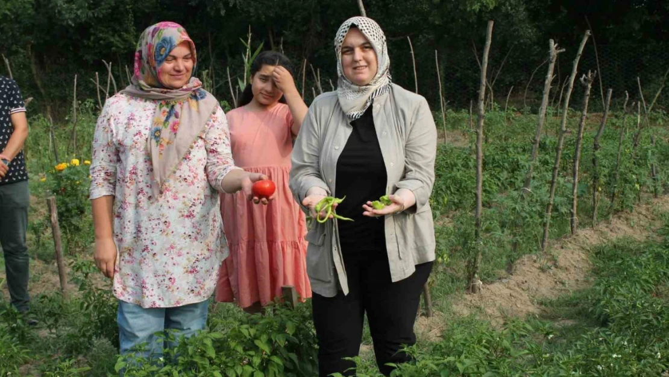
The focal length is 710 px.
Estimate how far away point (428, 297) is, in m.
4.299
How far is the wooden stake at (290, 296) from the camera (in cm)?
308.2
